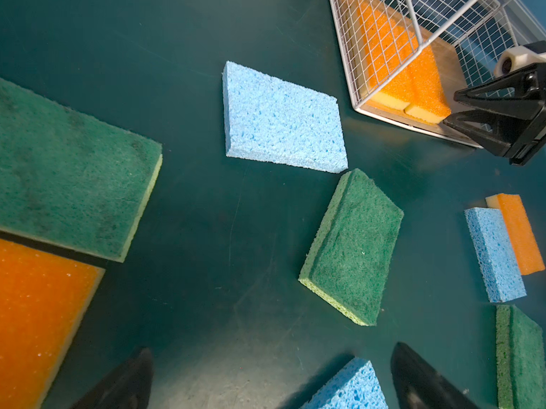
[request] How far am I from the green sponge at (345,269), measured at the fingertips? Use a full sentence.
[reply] Measured from the fingertips, the green sponge at (345,269) is 0.110 metres away.
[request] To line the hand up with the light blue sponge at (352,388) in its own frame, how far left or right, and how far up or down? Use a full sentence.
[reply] The sideways and vertical offset from the gripper's axis to the light blue sponge at (352,388) is 0.058 metres to the right and 0.099 metres down.
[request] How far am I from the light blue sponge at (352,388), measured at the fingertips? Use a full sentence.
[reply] Measured from the fingertips, the light blue sponge at (352,388) is 0.121 metres away.
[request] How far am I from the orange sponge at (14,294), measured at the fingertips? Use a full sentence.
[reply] Measured from the fingertips, the orange sponge at (14,294) is 0.116 metres away.
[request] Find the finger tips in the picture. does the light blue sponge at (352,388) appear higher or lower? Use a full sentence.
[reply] In the picture, the light blue sponge at (352,388) appears lower than the finger tips.
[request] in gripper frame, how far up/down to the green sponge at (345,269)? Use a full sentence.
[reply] For the arm to point straight at the green sponge at (345,269), its up/down shift in gripper coordinates is 0.038 metres down.
